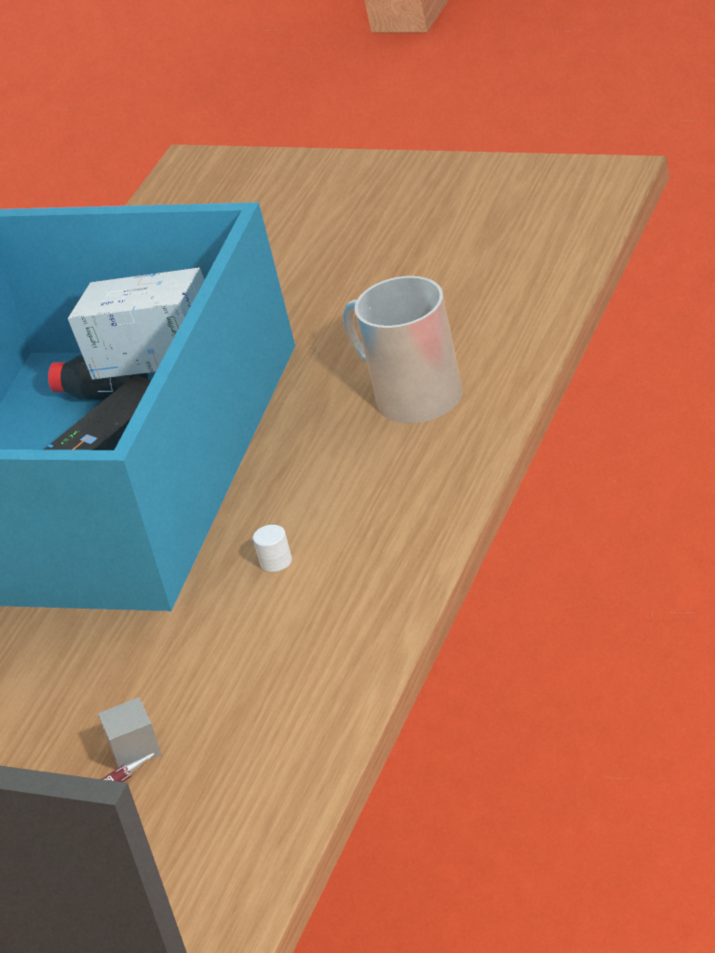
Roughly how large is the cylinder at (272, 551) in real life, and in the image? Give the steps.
Actual size: about 4.1 cm
Opposite edges: (266, 526), (278, 570)
Apparent size = sqrt((278 - 266)^2 + (570 - 526)^2) = 46 px
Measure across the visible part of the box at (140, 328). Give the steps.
Actual size: about 9.5 cm
Opposite edges: (133, 276), (146, 372)
Apparent size = sqrt((146 - 133)^2 + (372 - 276)^2) = 97 px
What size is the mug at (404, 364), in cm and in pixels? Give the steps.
Actual size: about 13.7 cm
Opposite edges: (387, 280), (416, 422)
Apparent size = sqrt((416 - 387)^2 + (422 - 280)^2) = 145 px
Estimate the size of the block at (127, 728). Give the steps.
Actual size: about 4.6 cm
Opposite edges: (119, 705), (139, 758)
Apparent size = sqrt((139 - 119)^2 + (758 - 705)^2) = 57 px
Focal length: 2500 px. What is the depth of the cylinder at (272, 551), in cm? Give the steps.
Distance from the camera = focal length * actual size / apparent size = 2500 * 4.1 / 46 = 222.8 cm
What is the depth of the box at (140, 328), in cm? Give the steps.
Distance from the camera = focal length * actual size / apparent size = 2500 * 9.5 / 97 = 244.8 cm
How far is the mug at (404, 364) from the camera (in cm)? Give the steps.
Distance from the camera = focal length * actual size / apparent size = 2500 * 13.7 / 145 = 236.2 cm
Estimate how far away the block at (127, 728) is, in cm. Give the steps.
Distance from the camera = focal length * actual size / apparent size = 2500 * 4.6 / 57 = 201.8 cm
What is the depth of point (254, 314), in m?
2.40
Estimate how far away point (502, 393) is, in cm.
237.3
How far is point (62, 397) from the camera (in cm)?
250.7
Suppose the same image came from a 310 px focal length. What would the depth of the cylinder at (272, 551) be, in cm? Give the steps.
Distance from the camera = focal length * actual size / apparent size = 310 * 4.1 / 46 = 27.6 cm
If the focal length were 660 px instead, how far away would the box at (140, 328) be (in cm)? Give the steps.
Distance from the camera = focal length * actual size / apparent size = 660 * 9.5 / 97 = 64.6 cm
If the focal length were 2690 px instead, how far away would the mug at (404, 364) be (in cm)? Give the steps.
Distance from the camera = focal length * actual size / apparent size = 2690 * 13.7 / 145 = 254.2 cm
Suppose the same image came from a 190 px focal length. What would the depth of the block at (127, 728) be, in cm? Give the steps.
Distance from the camera = focal length * actual size / apparent size = 190 * 4.6 / 57 = 15.3 cm
